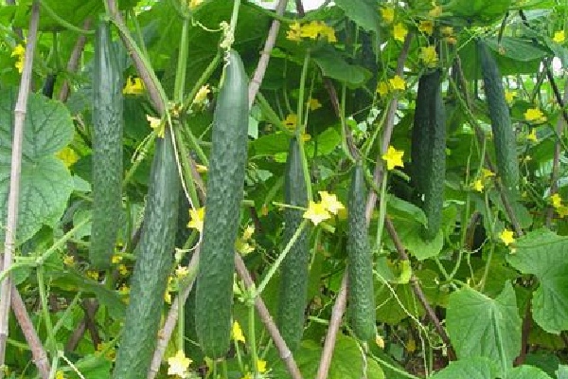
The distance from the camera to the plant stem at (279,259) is 4.9 ft.
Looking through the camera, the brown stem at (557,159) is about 7.3 ft away.
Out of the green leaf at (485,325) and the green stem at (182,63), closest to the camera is the green stem.
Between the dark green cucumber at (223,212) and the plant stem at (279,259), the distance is 0.7 ft.
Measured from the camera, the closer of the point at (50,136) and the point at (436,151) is the point at (50,136).
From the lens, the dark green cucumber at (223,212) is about 4.3 ft away.
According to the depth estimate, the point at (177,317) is 4.8 ft from the camera.
